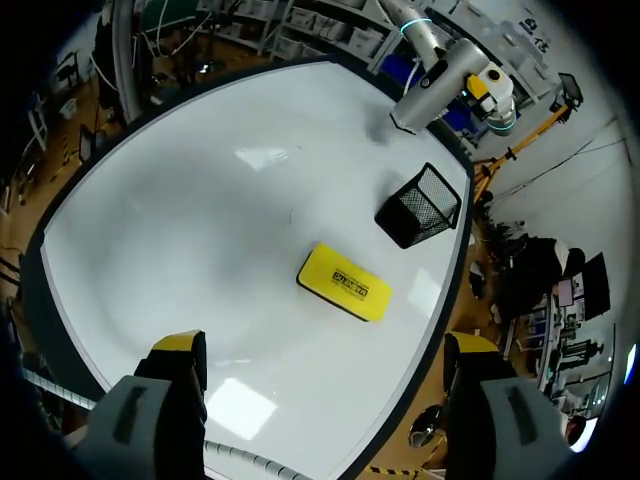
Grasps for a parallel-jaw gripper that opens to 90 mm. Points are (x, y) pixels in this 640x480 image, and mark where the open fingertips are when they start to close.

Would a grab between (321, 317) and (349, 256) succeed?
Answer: Yes

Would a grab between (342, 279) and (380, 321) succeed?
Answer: No

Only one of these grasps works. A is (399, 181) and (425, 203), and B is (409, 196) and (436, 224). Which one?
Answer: A

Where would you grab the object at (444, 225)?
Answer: [[400, 185], [443, 234]]

